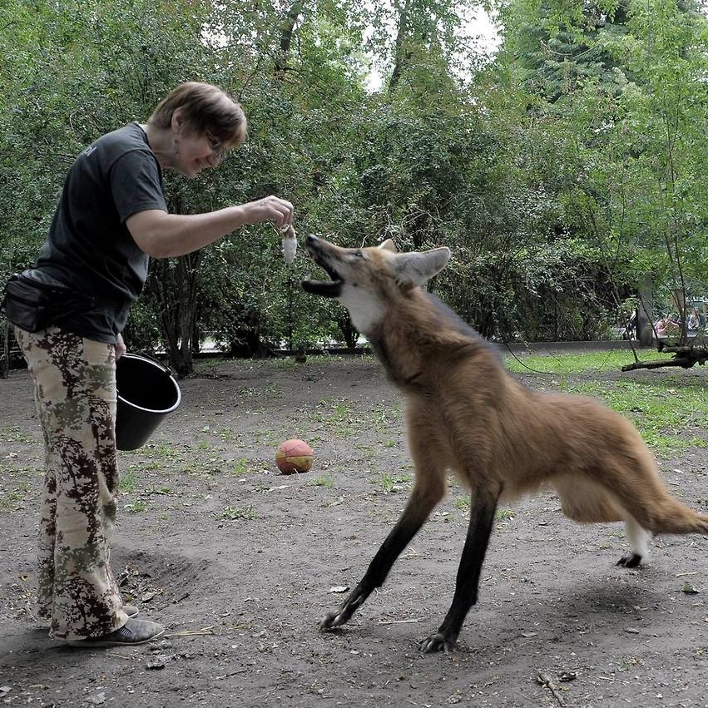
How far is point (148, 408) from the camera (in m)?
3.338
